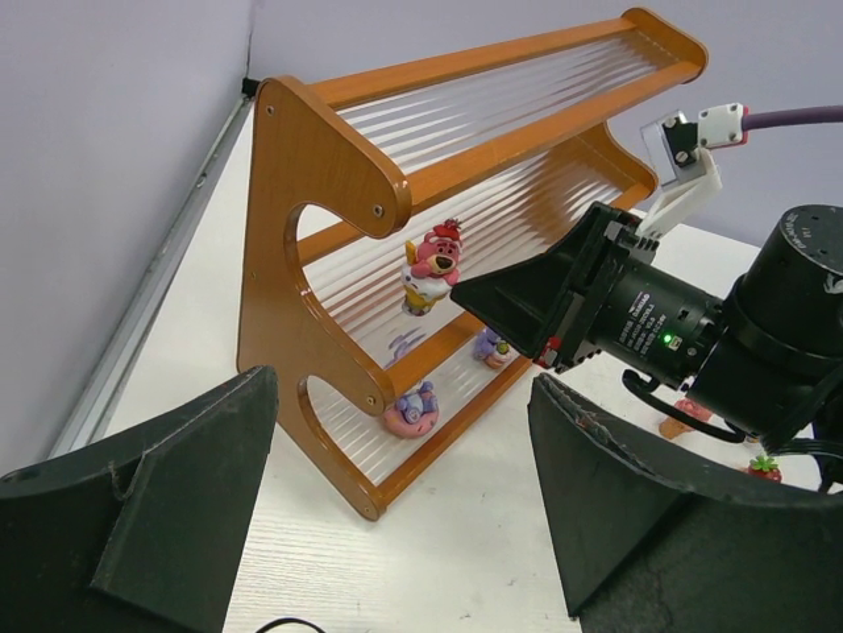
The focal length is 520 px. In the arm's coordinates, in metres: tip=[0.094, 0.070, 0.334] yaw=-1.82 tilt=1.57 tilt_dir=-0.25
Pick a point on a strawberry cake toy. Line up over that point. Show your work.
Strawberry cake toy: at (428, 273)
Spot straight below the gripper: (285, 599)
Error right in the picture ≈ 0.046 m
Error up in the picture ≈ 0.165 m
Picture right, in the arm's axes = (cos(yaw), sin(yaw)) = (cos(-1.82), sin(-1.82)) = (-0.247, -0.969)
Picture up, in the arm's axes = (-sin(yaw), cos(yaw)) = (0.969, -0.247)
Move = error right · picture right + error up · picture up = 0.046 · (-0.247, -0.969) + 0.165 · (0.969, -0.247) = (0.149, -0.085) m
Target = tip + move = (0.094, 0.070) + (0.149, -0.085) = (0.243, -0.015) m
Length of the move = √(0.149² + (-0.085)²) = 0.172 m
Lined up before the move (within 0.02 m)? 0.172 ≥ 0.02, so no
